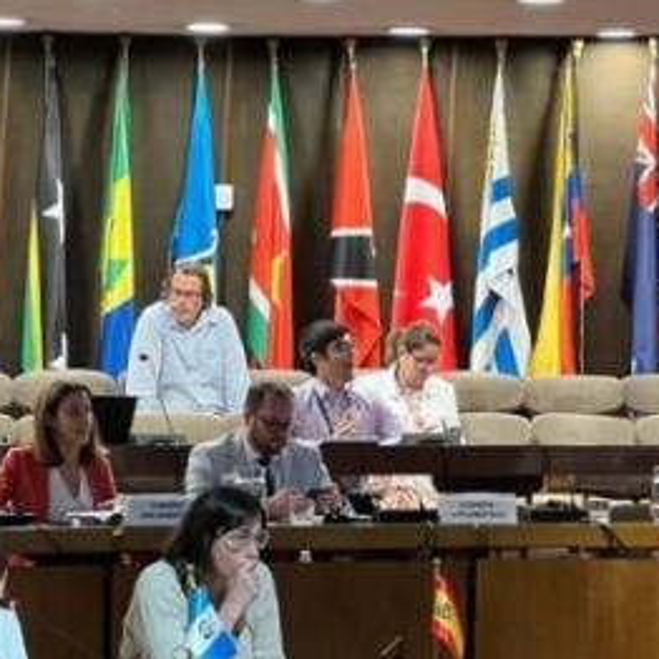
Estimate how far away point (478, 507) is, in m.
8.812
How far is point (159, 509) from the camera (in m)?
8.617
